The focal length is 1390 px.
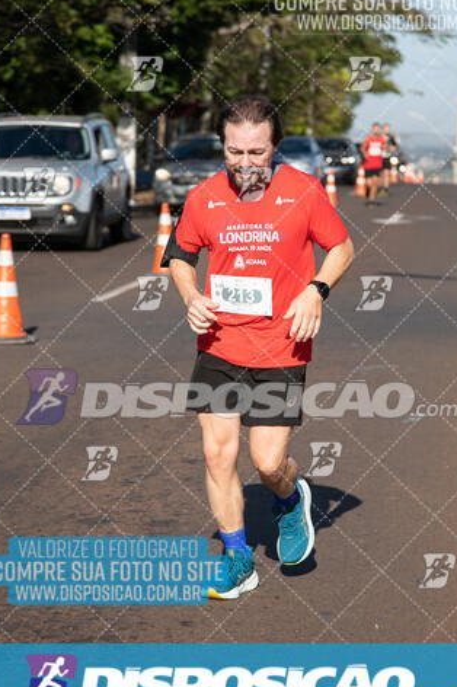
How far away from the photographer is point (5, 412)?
865 centimetres

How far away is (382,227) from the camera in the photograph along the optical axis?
2792 centimetres

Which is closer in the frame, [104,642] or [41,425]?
[104,642]

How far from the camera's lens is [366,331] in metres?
12.4

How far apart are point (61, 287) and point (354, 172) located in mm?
36211

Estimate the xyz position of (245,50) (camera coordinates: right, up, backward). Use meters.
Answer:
(0.61, 10.71, -50.48)

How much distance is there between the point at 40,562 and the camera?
5.58m

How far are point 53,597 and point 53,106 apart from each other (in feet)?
94.9

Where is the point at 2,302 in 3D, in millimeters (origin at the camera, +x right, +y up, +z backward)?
(-1889, 347, -11603)

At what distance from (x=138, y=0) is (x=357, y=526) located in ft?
93.1

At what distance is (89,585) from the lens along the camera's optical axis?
17.5ft

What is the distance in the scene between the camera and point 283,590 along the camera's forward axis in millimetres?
5287

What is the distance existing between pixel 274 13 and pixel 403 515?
36422 mm

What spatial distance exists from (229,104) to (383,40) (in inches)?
1501

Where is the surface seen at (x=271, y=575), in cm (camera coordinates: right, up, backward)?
(17, -92, -548)

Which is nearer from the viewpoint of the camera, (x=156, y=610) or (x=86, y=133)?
(x=156, y=610)

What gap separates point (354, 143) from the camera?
2157 inches

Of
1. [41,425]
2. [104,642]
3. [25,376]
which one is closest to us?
[104,642]

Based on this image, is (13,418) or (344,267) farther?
(13,418)

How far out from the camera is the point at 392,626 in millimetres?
4865

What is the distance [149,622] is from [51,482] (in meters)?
2.06

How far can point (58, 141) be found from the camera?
20.6m

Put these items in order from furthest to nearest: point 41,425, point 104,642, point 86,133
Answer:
point 86,133
point 41,425
point 104,642
